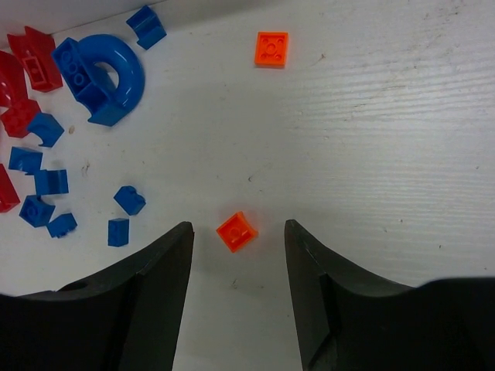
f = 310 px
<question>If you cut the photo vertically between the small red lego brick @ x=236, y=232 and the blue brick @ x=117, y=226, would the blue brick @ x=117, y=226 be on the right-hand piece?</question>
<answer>no</answer>
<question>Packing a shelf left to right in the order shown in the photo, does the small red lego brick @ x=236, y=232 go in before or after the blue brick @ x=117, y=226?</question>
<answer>after</answer>
